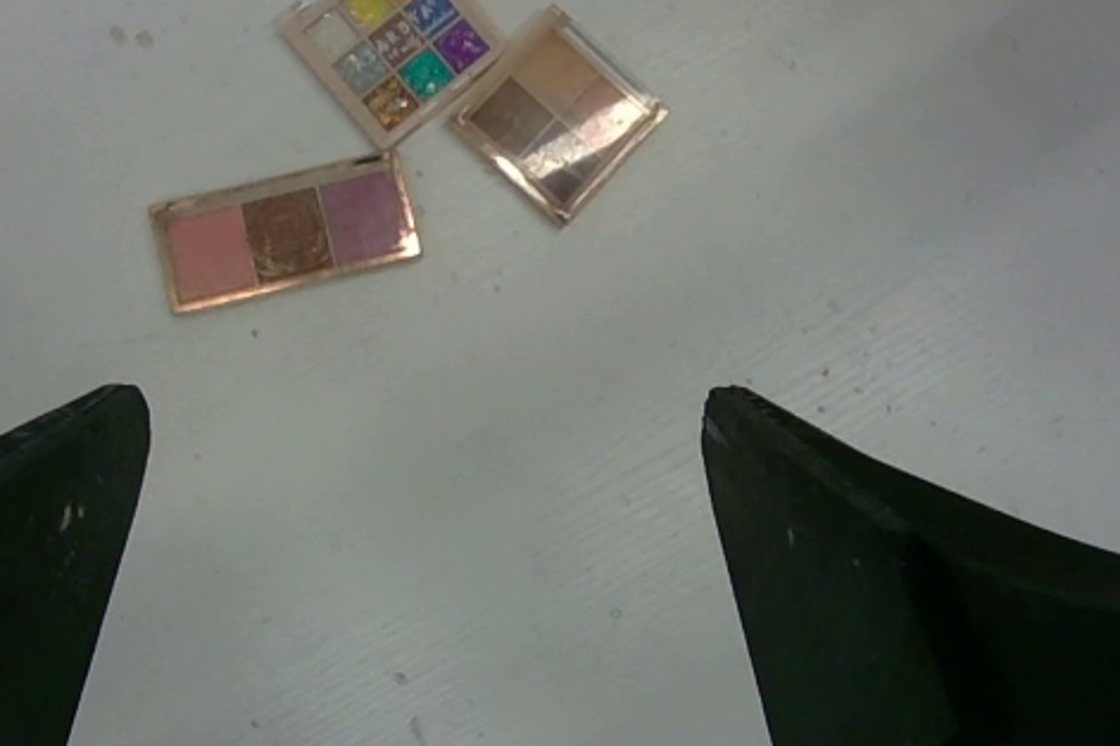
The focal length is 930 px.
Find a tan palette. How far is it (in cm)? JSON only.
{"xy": [555, 115], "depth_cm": 39.1}
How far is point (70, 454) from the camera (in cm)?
12.2
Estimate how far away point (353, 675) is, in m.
0.378
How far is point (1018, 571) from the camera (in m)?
0.073
